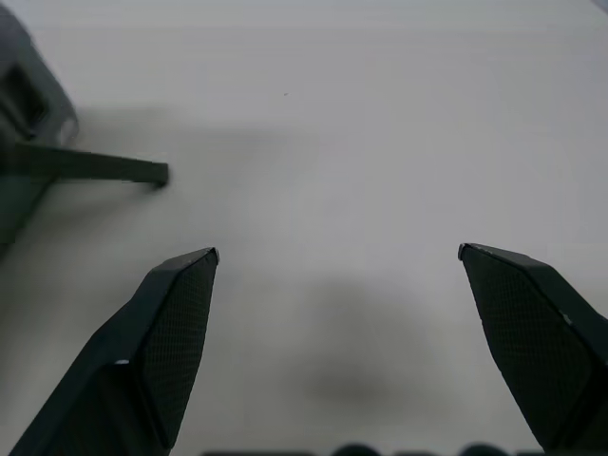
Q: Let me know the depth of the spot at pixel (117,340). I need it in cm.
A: 6cm
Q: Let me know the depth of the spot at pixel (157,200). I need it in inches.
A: 7in
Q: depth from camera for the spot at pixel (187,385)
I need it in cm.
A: 8cm
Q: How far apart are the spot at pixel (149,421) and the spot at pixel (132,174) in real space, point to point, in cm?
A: 13cm
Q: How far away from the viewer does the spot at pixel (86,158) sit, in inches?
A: 6in
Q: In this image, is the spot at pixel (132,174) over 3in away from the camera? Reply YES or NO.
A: YES
